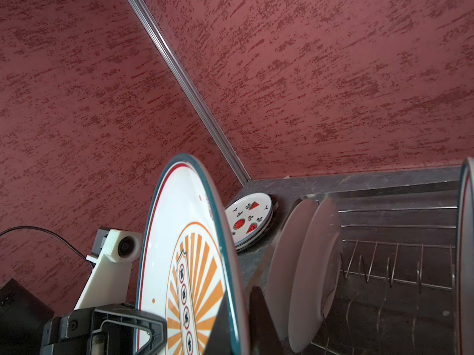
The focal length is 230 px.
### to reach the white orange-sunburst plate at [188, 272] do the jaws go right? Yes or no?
No.

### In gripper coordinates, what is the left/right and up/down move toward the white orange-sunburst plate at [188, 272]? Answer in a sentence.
Move 32 mm left and 36 mm down.

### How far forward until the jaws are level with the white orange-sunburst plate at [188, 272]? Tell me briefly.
Roughly 45 mm.

